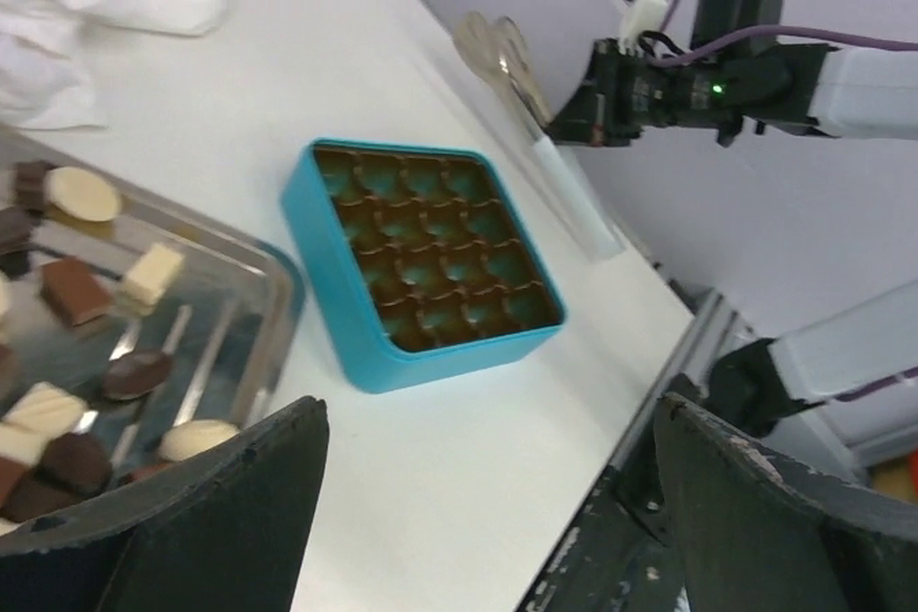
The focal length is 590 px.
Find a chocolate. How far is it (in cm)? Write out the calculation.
Position in the image: (77, 298)
Edges: (51, 263), (94, 319)
Span in the image = √((94 - 51)² + (319 - 263)²) = 71 px
True span ≈ 3.8 cm
Depth = focal length × true span / span in the image = 590 × 3.8 / 71 = 31.6 cm
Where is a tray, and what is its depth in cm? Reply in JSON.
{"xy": [227, 314], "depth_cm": 38.5}
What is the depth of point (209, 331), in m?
0.374
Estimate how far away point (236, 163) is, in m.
0.449
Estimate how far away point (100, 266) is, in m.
0.354
